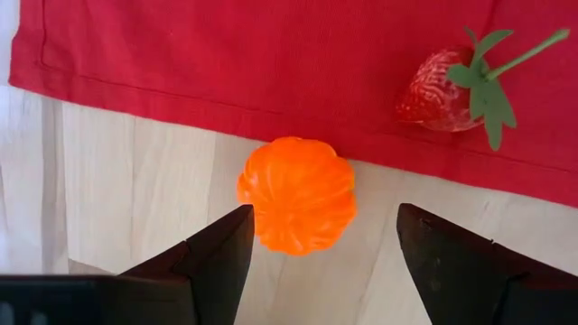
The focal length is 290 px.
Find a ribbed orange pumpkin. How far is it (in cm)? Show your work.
Location: (296, 195)
Endpoints: (273, 141), (328, 247)
Span in pixels = √((328 - 273)² + (247 - 141)²) = 119 px
Physical span ≈ 4.7 cm
Depth = focal length · physical span / span in pixels = 290 · 4.7 / 119 = 11.5 cm
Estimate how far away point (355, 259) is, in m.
0.14
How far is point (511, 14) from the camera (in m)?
0.11
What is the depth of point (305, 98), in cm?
12.9
